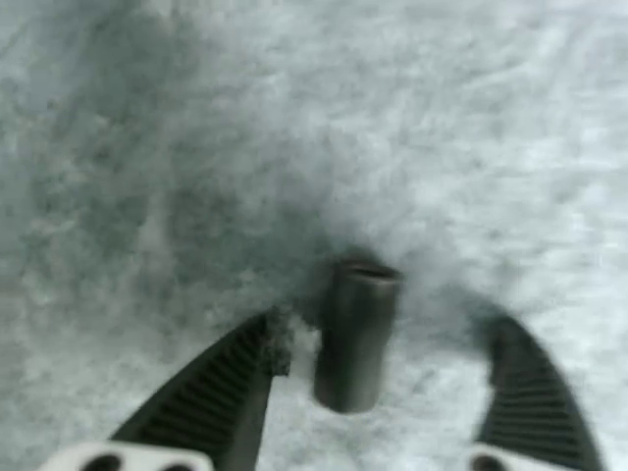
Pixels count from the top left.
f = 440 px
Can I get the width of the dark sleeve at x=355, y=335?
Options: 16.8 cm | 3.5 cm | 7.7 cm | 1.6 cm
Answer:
1.6 cm
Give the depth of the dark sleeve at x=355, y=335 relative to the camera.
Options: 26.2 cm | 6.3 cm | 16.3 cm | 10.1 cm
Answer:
10.1 cm
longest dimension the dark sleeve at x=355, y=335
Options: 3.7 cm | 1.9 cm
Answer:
3.7 cm
